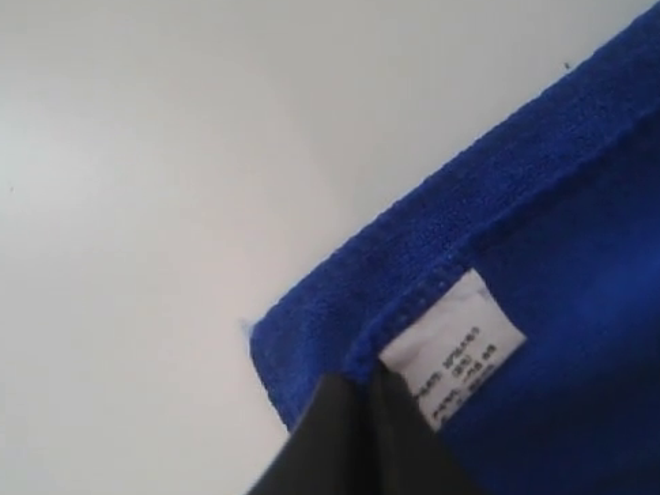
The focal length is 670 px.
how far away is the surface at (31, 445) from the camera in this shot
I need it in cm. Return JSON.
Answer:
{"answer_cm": 19.1}
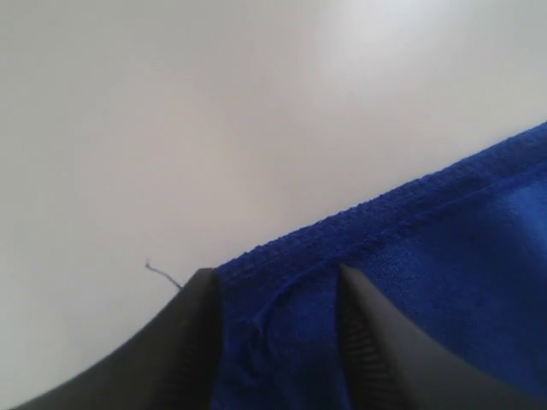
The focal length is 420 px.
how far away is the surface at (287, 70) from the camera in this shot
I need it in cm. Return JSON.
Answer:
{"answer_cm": 19.4}
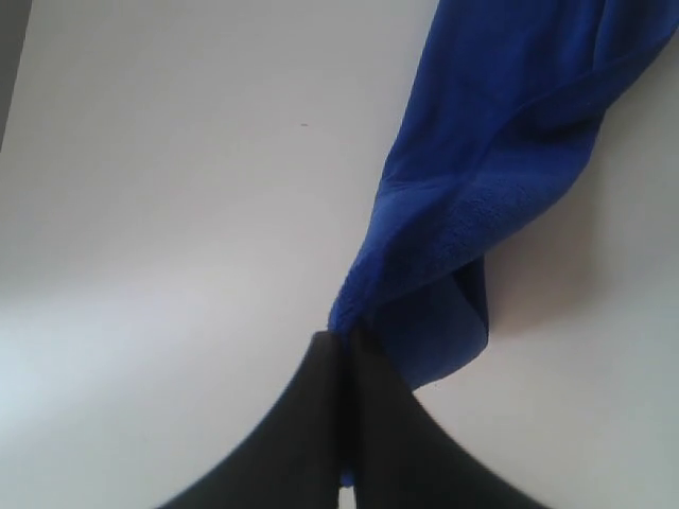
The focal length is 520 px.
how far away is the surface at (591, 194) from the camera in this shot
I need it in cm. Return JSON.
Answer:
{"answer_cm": 33.6}
